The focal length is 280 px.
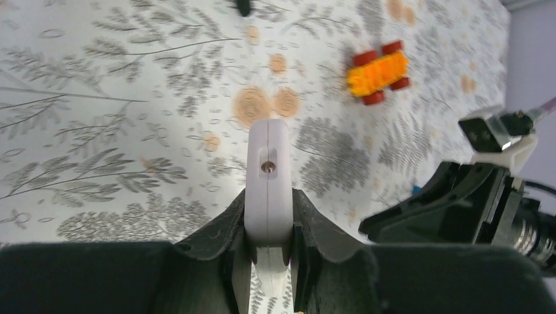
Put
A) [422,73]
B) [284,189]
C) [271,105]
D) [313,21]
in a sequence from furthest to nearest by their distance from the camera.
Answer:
[422,73]
[313,21]
[271,105]
[284,189]

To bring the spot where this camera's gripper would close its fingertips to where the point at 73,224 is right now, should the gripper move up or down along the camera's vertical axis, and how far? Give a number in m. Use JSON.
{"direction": "down", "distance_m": 0.023}

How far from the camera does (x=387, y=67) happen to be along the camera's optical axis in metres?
0.35

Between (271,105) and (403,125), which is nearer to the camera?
(271,105)

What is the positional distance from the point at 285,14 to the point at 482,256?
0.969 ft

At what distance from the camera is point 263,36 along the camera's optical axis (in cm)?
26.7

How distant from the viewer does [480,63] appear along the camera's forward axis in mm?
594

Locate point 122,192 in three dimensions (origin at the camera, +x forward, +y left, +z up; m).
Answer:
(0.200, 0.112, -0.023)

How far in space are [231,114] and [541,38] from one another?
2.724ft

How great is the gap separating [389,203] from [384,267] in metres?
0.40

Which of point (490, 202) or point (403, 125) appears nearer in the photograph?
point (490, 202)

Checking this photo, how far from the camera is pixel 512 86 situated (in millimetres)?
705

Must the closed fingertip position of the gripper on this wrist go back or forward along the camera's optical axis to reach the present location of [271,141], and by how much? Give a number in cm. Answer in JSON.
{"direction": "back", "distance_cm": 4.2}

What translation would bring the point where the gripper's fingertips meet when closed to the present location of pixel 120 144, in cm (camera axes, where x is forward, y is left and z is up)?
(4.9, 11.1, 3.0)

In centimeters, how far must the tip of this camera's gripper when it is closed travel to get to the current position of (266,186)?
5.0

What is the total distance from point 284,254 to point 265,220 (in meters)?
0.02

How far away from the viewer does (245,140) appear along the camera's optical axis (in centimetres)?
25.9

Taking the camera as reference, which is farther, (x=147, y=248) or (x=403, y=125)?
(x=403, y=125)

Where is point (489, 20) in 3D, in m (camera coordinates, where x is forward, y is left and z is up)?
(0.622, -0.469, 0.312)

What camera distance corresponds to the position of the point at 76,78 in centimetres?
18.2

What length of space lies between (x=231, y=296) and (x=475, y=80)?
2.278 feet

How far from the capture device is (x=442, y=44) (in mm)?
488

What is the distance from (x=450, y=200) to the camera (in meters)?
0.25

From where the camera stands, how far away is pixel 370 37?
14.36 inches

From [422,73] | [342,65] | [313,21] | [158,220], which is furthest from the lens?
[422,73]

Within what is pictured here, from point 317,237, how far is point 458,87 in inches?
22.78

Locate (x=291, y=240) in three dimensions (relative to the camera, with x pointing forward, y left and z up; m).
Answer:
(0.100, -0.004, -0.029)
